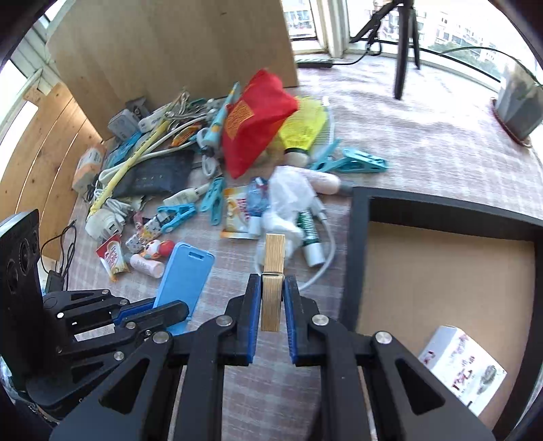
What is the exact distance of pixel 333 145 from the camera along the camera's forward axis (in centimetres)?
20.6

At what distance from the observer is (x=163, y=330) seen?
69 millimetres

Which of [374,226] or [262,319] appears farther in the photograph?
[374,226]

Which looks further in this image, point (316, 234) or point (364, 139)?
point (364, 139)

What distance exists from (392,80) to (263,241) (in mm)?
336

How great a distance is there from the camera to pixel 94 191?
0.239m

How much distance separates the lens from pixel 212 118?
240 mm

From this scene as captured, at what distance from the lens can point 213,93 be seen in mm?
305

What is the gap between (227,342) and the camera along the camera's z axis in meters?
0.069

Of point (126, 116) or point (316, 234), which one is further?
point (126, 116)

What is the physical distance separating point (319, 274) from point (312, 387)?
0.112m

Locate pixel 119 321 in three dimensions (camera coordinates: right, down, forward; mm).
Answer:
(-110, 69, 108)

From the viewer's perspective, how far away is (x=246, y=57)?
24.0 cm

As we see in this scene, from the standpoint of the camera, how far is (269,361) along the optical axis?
167 mm

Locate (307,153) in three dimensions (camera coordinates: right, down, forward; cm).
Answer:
(3.7, -7.7, 21.1)

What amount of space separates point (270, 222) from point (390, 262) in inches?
4.59

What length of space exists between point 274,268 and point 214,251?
0.393 ft
